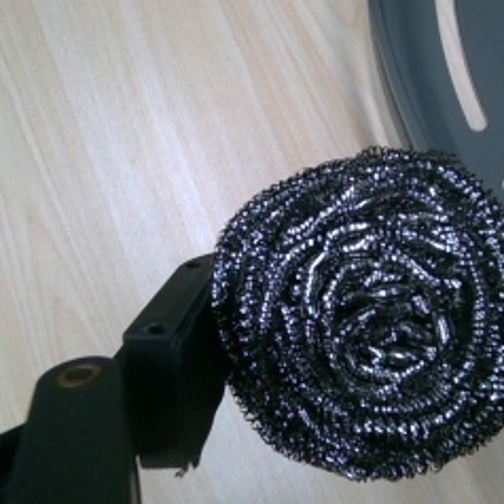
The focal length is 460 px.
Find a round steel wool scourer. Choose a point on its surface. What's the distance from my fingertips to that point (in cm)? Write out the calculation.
Where the fingertips would meet: pixel (353, 276), depth ≈ 11.2 cm
Round steel wool scourer: pixel (378, 301), depth ≈ 6.1 cm
Ahead = object depth − fingertip depth = 6.1 − 11.2 = -5.1 cm
Right of the fingertips ≈ -0.1 cm
Down from the fingertips ≈ 0.0 cm
Total distance = √(ahead² + right² + down²) = √((-5.1)² + (-0.1)² + 0.0²) = 5.1 cm
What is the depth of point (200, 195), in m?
0.200
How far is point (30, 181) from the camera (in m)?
0.213
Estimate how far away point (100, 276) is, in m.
0.204
